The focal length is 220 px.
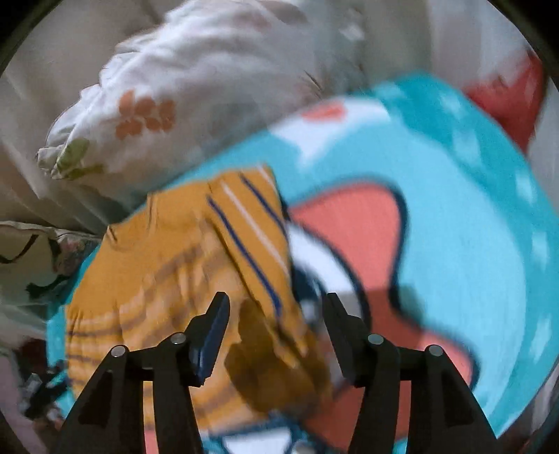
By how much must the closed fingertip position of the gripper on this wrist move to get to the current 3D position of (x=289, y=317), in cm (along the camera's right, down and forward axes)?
(0.9, 2.6, 3.7)

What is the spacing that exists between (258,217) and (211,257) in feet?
0.196

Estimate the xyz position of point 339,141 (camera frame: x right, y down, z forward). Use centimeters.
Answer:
(7.6, -11.9, 23.7)

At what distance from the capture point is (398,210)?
0.186 m

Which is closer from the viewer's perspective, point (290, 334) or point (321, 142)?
point (290, 334)

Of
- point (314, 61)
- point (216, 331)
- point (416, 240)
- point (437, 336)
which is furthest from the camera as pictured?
point (314, 61)

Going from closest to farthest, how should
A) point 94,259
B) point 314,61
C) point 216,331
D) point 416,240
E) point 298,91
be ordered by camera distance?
point 216,331
point 416,240
point 314,61
point 298,91
point 94,259

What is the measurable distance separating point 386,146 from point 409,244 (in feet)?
0.398

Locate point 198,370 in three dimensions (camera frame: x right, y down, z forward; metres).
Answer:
(-0.029, 0.048, 0.065)

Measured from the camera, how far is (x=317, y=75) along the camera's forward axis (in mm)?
221

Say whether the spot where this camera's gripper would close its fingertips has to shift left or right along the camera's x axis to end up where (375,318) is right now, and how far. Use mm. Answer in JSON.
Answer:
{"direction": "right", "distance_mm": 83}

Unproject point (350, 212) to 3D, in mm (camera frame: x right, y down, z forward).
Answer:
(73, -27, 203)

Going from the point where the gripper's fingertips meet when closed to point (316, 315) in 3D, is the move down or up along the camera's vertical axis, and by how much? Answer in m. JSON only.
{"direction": "down", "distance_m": 0.029}

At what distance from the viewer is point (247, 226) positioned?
206 mm

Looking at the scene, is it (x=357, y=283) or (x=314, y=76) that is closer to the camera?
(x=357, y=283)

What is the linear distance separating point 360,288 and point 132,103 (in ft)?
0.988

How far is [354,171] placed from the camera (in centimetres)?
21.6

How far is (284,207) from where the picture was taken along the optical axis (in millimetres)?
229

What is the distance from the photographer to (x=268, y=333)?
162 millimetres

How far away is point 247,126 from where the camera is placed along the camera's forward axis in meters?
0.259

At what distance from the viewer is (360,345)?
74 millimetres

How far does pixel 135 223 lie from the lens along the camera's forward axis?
0.281 m

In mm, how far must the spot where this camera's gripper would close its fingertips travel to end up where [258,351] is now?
63

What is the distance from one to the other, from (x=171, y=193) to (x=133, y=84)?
157 millimetres

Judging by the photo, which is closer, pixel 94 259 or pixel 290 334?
pixel 290 334

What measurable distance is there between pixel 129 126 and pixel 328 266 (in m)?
0.269

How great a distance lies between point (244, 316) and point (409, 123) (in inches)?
12.06
